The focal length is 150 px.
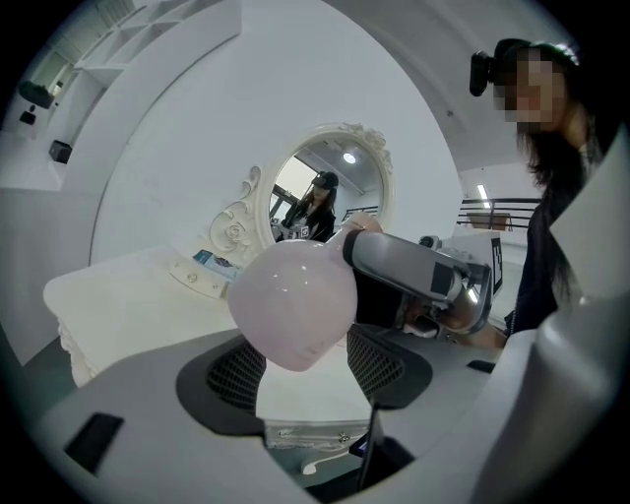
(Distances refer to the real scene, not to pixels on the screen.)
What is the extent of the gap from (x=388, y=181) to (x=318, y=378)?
0.750m

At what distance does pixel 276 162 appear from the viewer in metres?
0.449

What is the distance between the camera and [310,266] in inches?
3.01

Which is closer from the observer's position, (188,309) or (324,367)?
(188,309)

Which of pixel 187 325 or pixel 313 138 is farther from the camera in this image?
pixel 313 138

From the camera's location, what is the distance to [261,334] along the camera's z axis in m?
0.068

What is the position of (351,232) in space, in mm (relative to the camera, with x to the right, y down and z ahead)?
(22, -11, 84)

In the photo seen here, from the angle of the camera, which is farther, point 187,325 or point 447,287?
point 187,325

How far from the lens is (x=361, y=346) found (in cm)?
7.9

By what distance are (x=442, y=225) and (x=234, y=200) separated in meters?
1.160

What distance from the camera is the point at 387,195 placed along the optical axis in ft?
1.943

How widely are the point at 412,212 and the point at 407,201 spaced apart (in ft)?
0.236

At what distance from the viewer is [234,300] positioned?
0.072 meters

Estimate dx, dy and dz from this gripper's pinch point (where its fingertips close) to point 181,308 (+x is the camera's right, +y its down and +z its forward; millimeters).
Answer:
(-310, 80, 152)

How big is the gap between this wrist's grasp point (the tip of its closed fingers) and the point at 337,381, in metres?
0.364

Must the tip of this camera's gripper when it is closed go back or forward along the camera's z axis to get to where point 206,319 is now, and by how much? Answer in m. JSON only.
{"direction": "forward", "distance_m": 0.177}

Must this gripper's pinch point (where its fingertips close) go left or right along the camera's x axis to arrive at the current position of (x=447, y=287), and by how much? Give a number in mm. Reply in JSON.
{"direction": "right", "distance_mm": 79}

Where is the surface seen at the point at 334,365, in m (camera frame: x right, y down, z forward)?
(0.064, 0.348, 0.381)

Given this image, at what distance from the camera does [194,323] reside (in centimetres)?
25.4

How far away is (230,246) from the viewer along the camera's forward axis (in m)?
0.460

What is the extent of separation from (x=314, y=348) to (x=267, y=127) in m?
0.664

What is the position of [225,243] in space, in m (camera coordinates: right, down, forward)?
(-0.291, -0.025, 0.454)

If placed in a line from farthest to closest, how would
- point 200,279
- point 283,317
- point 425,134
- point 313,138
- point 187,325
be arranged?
point 425,134 → point 313,138 → point 200,279 → point 187,325 → point 283,317

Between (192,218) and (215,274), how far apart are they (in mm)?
283

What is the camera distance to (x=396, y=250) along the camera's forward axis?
0.074 metres

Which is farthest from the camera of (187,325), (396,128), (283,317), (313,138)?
(396,128)
